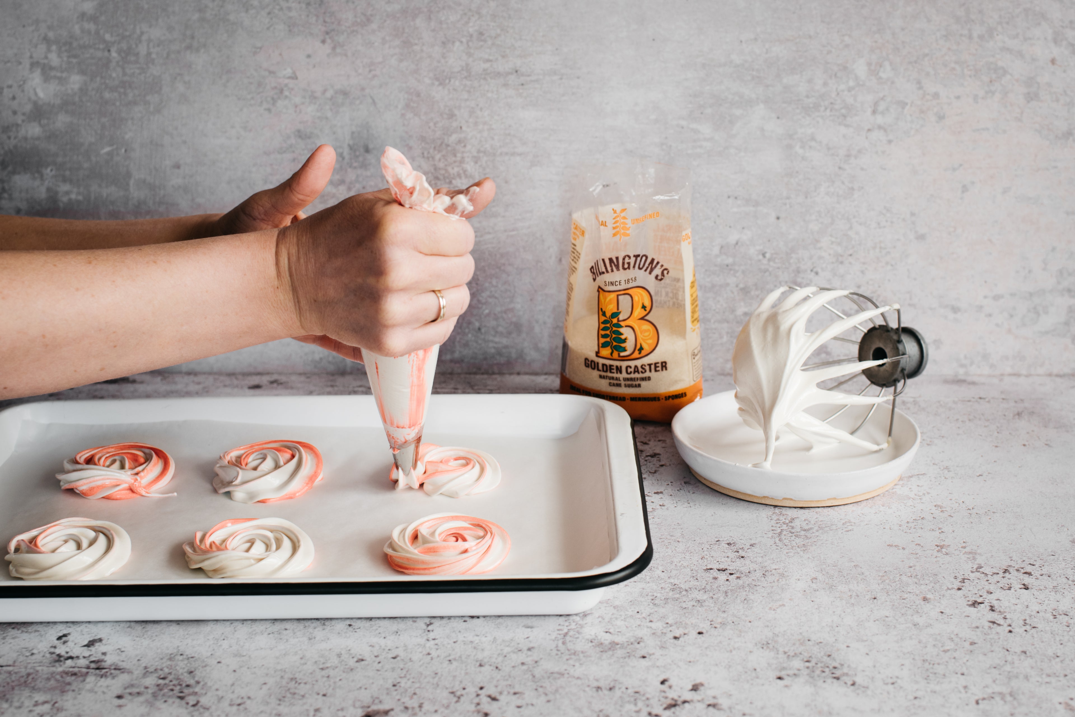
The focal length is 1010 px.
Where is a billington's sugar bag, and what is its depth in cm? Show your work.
Position in the image: (633, 291)
Edge pixels: (631, 164), (635, 416)
Size in pixels = sqrt((635 - 631)**2 + (416 - 164)**2) = 252 px
True size ~ 18.1 cm
Distance = focal length * true size / size in pixels = 1010 * 18.1 / 252 = 72.5 cm
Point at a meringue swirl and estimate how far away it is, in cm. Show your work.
Position in the image: (250, 548)
Edge pixels: (183, 550), (313, 547)
Size in pixels = sqrt((313 - 183)**2 + (550 - 547)**2) = 130 px
True size ~ 7.3 cm
Distance = focal length * true size / size in pixels = 1010 * 7.3 / 130 = 56.7 cm
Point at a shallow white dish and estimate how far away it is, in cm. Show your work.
Position in the image: (790, 460)
Edge pixels: (676, 447), (906, 464)
Size in pixels = sqrt((906 - 676)**2 + (464 - 447)**2) = 231 px
True size ~ 15.0 cm
Distance = focal length * true size / size in pixels = 1010 * 15.0 / 231 = 65.6 cm
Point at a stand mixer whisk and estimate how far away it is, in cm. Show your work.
Position in the image: (799, 381)
Edge pixels: (736, 389), (921, 338)
Size in pixels = sqrt((921 - 736)**2 + (389 - 338)**2) = 192 px
True size ~ 12.3 cm
Distance = focal length * true size / size in pixels = 1010 * 12.3 / 192 = 64.7 cm
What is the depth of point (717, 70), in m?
0.778
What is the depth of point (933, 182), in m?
0.796
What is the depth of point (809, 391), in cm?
64.3
